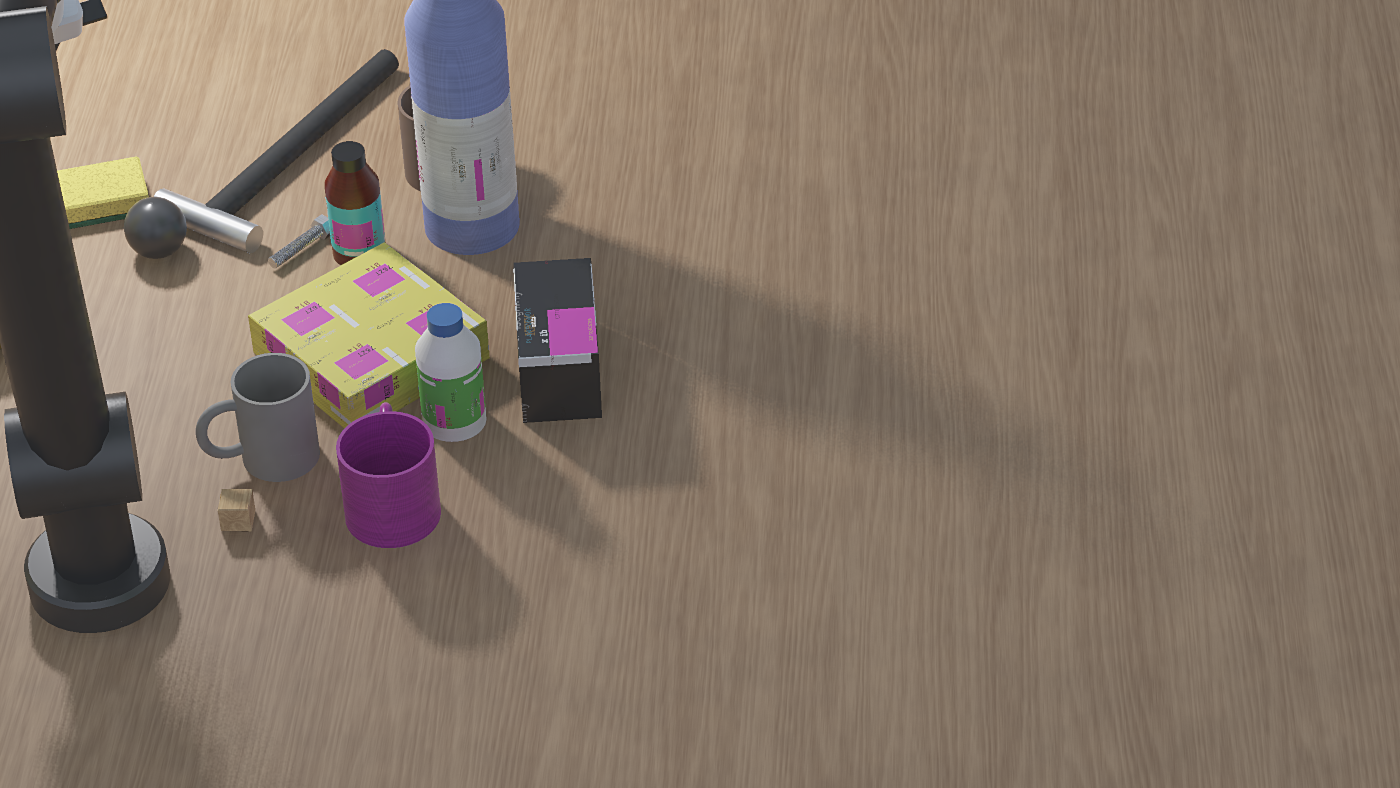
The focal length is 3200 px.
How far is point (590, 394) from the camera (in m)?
2.744
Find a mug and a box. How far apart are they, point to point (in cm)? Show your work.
Mug: at (388, 478), depth ≈ 259.7 cm
Box: at (359, 332), depth ≈ 278.6 cm
Offset in the image plane ≈ 13.0 cm
Depth offset = 278.6 - 259.7 = 18.9 cm
Straight-line distance = sqrt(offset in the image plane^2 + depth offset^2) = sqrt(13.0^2 + 18.9^2) = 22.9 cm
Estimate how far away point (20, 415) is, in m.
2.454
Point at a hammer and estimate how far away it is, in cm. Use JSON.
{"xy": [277, 160], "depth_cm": 300.8}
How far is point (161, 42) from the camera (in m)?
3.190
